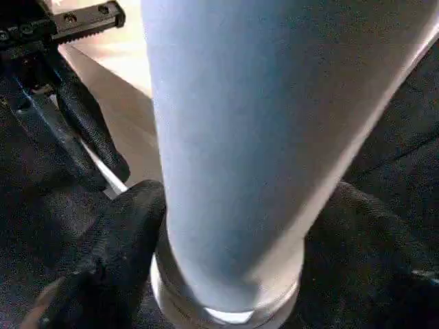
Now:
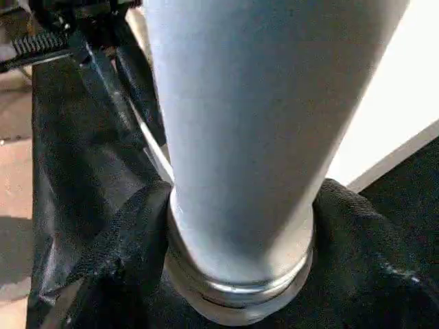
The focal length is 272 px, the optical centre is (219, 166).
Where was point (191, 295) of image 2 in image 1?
on the gripper
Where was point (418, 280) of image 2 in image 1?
on the gripper
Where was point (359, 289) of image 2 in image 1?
on the gripper
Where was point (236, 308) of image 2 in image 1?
out of view
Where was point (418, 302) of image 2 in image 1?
on the gripper
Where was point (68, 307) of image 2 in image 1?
on the gripper
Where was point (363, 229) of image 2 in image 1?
on the gripper
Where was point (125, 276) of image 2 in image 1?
on the gripper
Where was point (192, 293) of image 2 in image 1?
on the gripper
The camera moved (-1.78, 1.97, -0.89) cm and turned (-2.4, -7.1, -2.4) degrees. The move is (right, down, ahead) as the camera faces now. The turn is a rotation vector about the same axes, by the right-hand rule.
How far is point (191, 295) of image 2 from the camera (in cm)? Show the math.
In image 1: it moves with the camera, so can't triangulate
Depth by eye ≈ 8.9 cm
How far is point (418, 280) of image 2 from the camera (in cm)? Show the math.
In image 1: it moves with the camera, so can't triangulate
Depth by eye ≈ 5.5 cm
